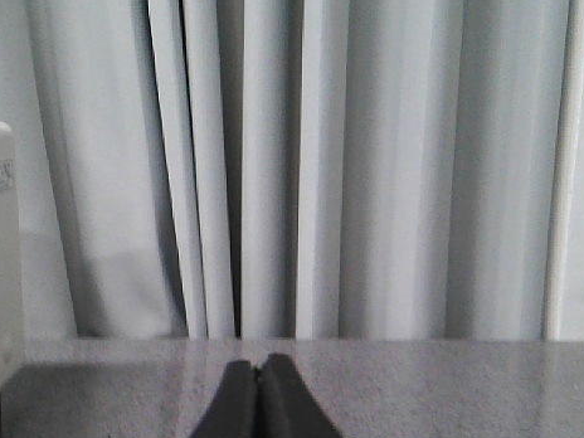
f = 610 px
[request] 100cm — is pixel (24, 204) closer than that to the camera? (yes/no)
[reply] yes
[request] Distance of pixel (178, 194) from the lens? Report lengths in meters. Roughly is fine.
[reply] 0.61m
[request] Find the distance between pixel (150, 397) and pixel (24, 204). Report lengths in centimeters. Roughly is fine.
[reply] 25cm
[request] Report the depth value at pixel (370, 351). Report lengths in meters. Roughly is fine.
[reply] 0.60m
